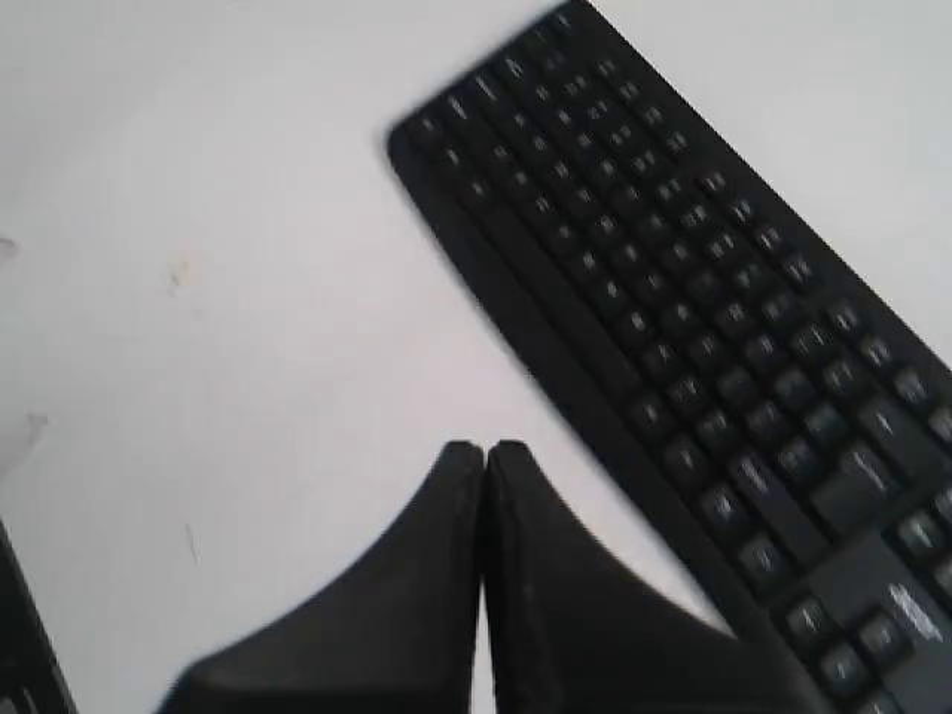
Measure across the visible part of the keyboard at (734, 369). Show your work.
Real size ≈ 14.1 cm
Endpoints: (607, 471), (855, 273)
Apparent size = √((855 − 607)² + (471 − 273)²) = 317 px
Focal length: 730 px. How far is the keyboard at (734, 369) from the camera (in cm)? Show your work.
Distance from the camera = focal length × real size ÷ apparent size = 730 × 14.1 ÷ 317 = 32.5 cm
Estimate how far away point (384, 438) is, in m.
0.361
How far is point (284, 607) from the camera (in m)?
0.343
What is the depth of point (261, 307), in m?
0.392
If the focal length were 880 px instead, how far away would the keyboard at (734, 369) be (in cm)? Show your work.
Distance from the camera = focal length × real size ÷ apparent size = 880 × 14.1 ÷ 317 = 39.1 cm
